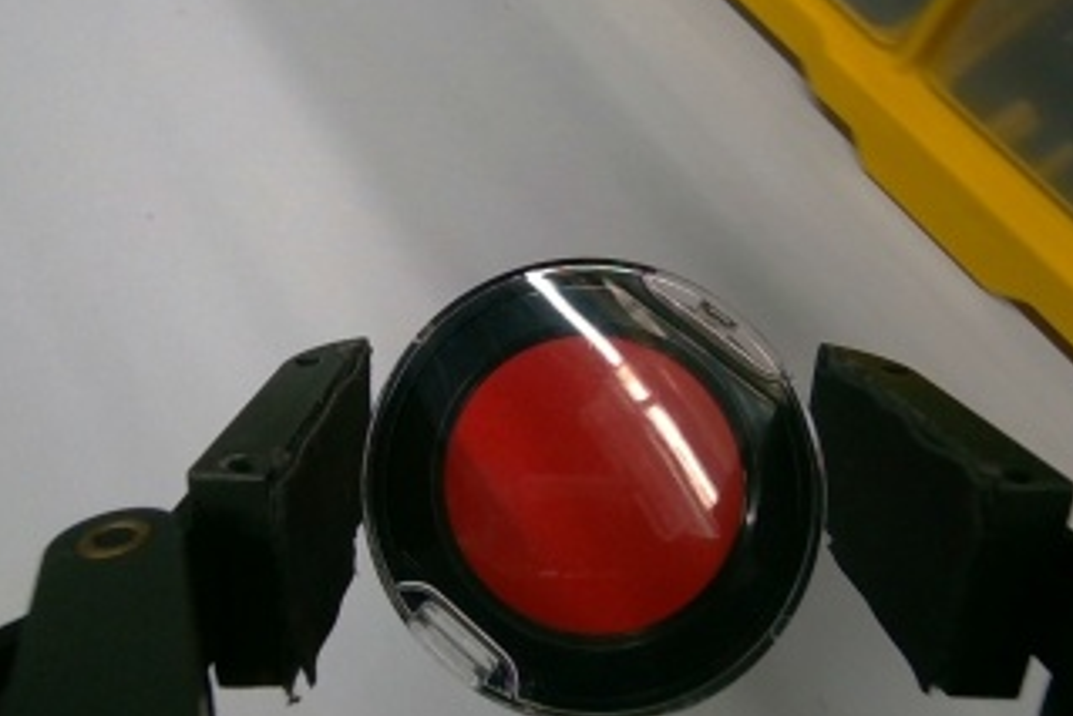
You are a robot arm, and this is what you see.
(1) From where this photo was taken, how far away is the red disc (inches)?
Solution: about 3 inches
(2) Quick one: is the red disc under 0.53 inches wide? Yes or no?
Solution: no
